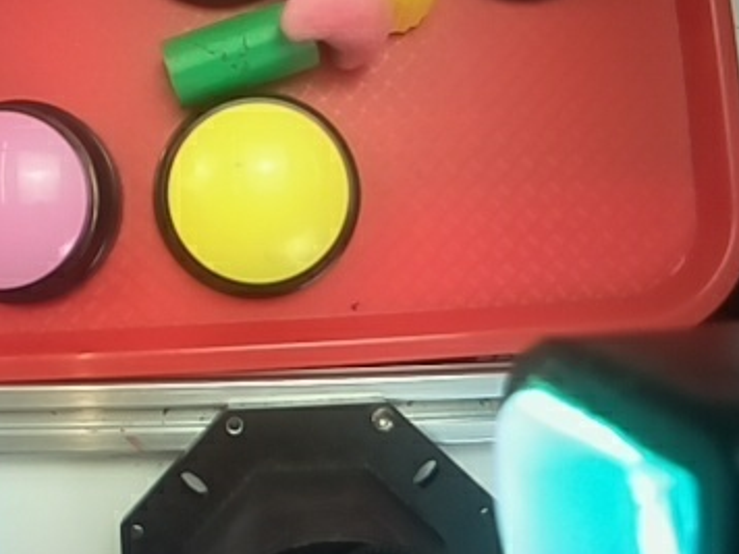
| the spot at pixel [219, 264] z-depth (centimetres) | 26.6 |
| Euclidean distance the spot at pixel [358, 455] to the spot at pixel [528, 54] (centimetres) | 18.9 |
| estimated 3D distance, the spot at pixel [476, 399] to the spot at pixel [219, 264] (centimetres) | 12.8 |
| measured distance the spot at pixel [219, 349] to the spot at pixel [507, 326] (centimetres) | 12.3 |
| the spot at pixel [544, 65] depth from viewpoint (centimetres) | 31.6 |
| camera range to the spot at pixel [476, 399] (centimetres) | 31.3 |
